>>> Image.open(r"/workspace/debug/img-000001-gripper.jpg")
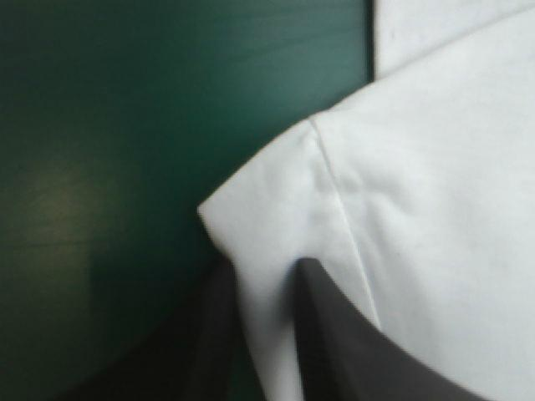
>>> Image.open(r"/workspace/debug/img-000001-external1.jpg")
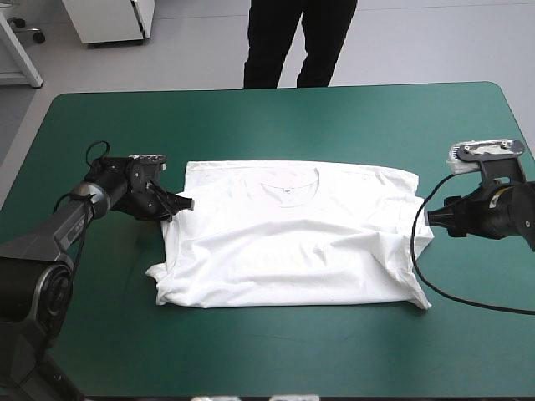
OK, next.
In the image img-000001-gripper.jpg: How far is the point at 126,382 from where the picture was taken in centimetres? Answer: 6.2 centimetres
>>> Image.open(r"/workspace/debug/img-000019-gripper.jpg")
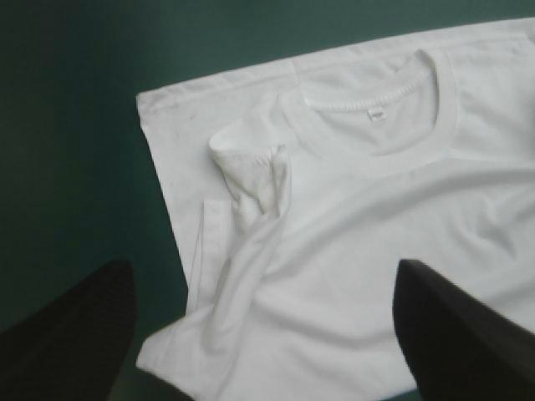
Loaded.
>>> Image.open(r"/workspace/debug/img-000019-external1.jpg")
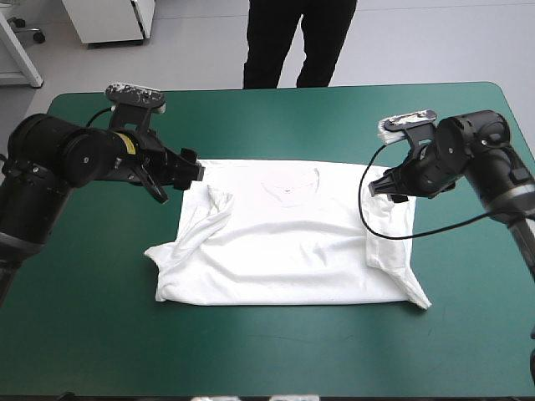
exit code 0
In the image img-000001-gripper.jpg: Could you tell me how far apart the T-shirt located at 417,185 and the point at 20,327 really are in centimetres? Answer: 11.9 centimetres
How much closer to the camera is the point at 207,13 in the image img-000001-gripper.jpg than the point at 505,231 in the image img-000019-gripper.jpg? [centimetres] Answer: 29.1 centimetres
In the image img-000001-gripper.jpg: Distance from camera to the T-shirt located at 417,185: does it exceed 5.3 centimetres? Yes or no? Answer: yes
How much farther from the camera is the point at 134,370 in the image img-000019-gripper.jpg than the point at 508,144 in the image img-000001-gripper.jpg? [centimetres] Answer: 24.0 centimetres
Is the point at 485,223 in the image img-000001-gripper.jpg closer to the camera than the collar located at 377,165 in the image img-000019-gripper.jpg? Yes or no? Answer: yes
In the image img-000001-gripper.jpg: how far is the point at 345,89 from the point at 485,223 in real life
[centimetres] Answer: 5.5 centimetres
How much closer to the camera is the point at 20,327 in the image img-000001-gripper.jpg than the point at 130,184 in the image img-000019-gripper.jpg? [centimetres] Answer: 27.8 centimetres
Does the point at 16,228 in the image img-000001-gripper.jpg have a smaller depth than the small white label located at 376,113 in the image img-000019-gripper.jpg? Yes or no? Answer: yes
